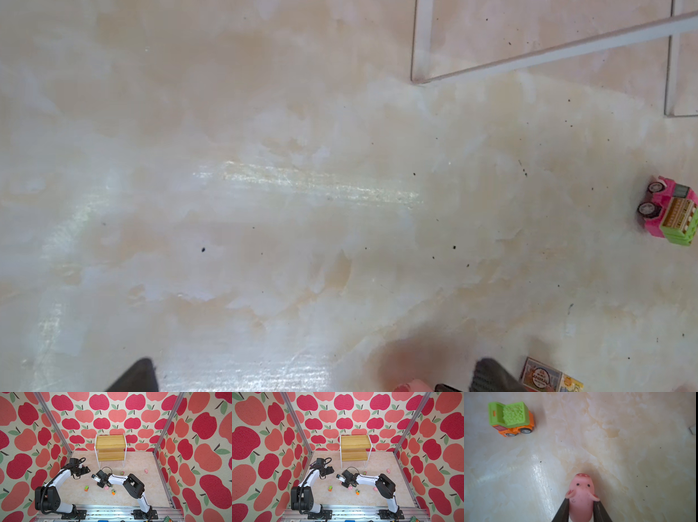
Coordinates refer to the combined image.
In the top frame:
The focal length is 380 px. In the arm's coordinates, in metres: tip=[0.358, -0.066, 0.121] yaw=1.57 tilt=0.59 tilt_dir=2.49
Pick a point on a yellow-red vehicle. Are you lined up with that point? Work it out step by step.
Yellow-red vehicle: at (555, 391)
Where the gripper would land: (232, 262)
Gap right in the picture ~ 0.217 m
Gap up in the picture ~ -0.101 m
Picture right, in the arm's axes = (cos(yaw), sin(yaw)) = (cos(1.57), sin(1.57)) = (0.001, 1.000)
Picture up, in the arm's axes = (-sin(yaw), cos(yaw)) = (-1.000, 0.001)
Move = gap right * picture right + gap up * picture up = 0.217 * (0.001, 1.000) + (-0.101) * (-1.000, 0.001) = (0.101, 0.217) m
Goal = tip + move = (0.358, -0.066) + (0.101, 0.217) = (0.459, 0.151) m
Length of the move = sqrt(0.101**2 + 0.217**2) = 0.239 m
Lined up (within 0.02 m)? 0.239 >= 0.02, so no
